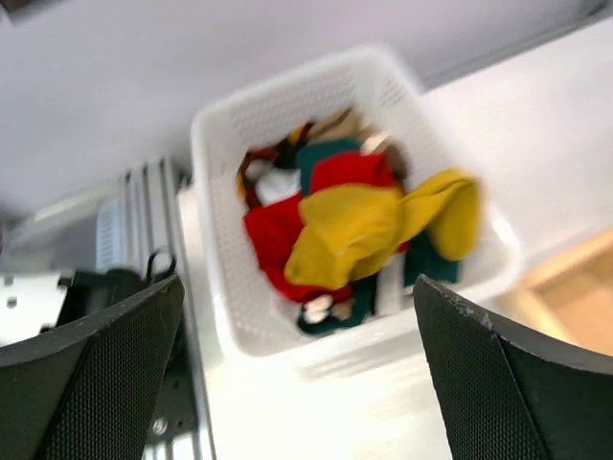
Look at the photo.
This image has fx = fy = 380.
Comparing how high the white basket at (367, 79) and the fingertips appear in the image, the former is higher.
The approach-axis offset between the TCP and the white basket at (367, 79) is 38.3 centimeters.
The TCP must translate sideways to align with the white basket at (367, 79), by 8.4 centimeters to the right.
